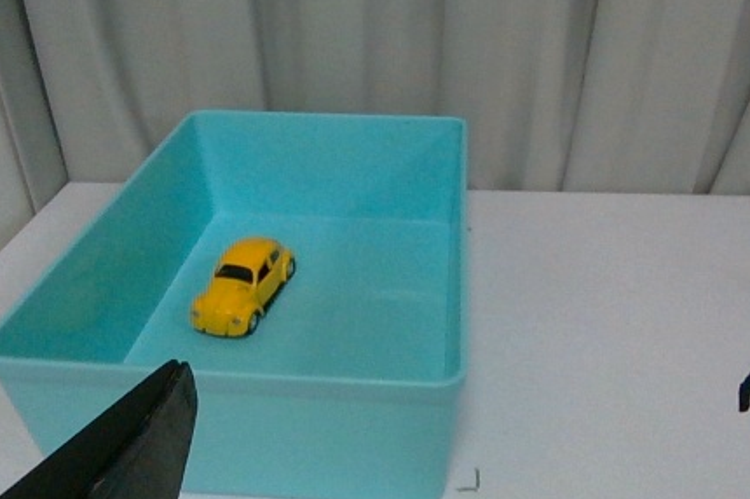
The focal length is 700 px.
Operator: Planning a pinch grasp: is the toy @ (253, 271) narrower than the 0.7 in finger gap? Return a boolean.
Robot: false
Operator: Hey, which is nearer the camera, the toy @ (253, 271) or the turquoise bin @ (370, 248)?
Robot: the toy
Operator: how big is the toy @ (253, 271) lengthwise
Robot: around 8.7 cm
